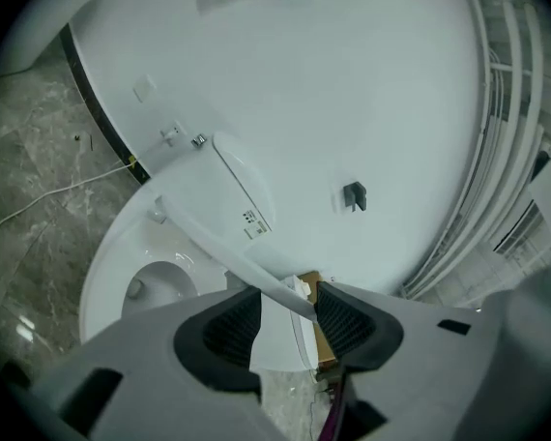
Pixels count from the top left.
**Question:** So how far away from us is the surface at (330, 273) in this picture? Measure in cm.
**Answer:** About 146.2 cm

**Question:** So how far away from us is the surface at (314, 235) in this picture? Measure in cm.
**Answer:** About 102.7 cm

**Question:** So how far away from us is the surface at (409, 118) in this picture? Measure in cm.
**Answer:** About 50.1 cm

